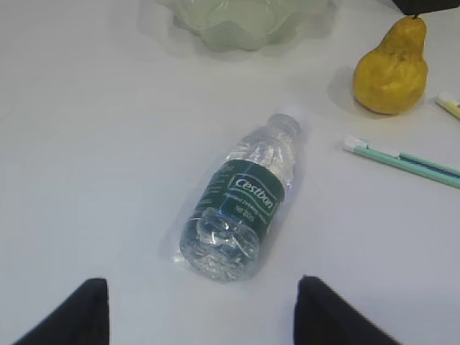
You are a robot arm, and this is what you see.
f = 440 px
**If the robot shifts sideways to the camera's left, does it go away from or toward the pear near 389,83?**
away from

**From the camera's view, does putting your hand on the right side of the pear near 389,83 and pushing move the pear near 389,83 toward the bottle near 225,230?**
yes

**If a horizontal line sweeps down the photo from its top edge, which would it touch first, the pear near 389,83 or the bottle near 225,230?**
the pear

